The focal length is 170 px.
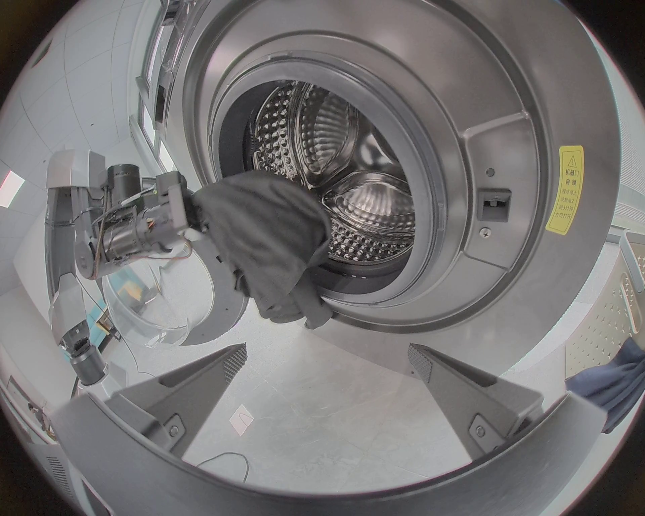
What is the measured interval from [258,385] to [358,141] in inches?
31.47

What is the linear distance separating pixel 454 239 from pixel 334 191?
437mm

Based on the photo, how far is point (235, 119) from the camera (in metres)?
0.162

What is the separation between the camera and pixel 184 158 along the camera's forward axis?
0.264 meters

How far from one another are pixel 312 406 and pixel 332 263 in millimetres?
424

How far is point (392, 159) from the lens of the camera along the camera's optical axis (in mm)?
339

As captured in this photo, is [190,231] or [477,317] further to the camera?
[190,231]

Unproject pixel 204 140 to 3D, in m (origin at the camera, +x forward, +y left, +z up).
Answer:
(0.207, 0.186, 0.182)

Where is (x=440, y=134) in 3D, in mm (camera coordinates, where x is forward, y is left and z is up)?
(77, -69, 73)

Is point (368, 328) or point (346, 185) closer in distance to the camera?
point (368, 328)

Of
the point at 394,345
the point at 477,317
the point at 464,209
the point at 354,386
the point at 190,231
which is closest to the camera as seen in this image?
the point at 464,209

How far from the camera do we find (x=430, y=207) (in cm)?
10.8

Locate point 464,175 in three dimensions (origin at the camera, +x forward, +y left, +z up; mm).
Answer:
(84, -88, 51)

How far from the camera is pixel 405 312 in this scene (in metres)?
0.212

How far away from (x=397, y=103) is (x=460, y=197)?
0.234ft

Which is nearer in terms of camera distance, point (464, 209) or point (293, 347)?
point (464, 209)

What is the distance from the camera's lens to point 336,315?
0.347 meters

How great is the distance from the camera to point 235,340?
72.2cm

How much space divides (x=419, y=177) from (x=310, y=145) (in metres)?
0.443

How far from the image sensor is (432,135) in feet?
0.261

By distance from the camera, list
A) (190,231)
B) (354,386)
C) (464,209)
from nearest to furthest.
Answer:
(464,209)
(190,231)
(354,386)

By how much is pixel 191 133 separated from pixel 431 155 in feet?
1.092

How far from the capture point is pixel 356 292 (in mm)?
259
